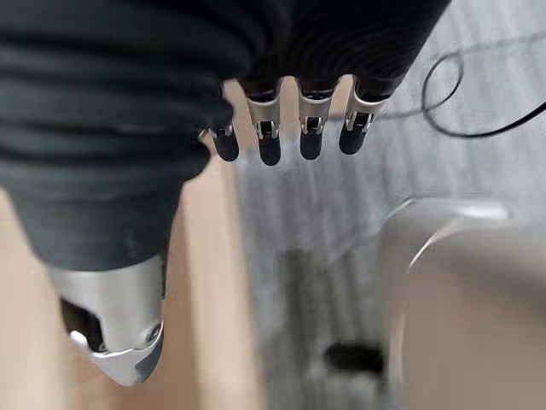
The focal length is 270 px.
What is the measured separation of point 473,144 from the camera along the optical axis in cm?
60.5

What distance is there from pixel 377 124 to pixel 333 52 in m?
0.658

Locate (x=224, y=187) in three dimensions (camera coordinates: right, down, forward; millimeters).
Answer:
(-86, -73, 646)

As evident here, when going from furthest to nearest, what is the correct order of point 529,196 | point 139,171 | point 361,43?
point 529,196
point 361,43
point 139,171

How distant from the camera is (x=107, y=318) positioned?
70mm

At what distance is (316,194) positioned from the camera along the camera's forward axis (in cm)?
65.4

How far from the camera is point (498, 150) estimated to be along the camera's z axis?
0.593 m

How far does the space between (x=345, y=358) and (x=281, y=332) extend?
0.145 meters

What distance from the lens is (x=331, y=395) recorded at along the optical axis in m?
0.574

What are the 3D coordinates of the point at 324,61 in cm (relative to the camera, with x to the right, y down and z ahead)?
(1.9, -4.7, 8.1)

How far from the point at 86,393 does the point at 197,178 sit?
0.492 metres

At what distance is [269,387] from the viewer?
603 mm

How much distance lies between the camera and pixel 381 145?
0.643 meters

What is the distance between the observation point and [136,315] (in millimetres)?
75

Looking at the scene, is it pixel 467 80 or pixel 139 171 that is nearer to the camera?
pixel 139 171

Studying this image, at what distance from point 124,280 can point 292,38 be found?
74mm

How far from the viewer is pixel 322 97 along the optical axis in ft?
0.466

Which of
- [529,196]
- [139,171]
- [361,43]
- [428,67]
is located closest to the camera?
[139,171]

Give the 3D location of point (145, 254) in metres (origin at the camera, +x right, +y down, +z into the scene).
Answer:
(-0.027, 0.009, 0.063)

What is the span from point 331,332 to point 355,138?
53.1 centimetres

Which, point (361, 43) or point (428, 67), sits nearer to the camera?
point (361, 43)

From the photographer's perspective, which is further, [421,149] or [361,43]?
[421,149]

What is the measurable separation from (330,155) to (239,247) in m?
0.318
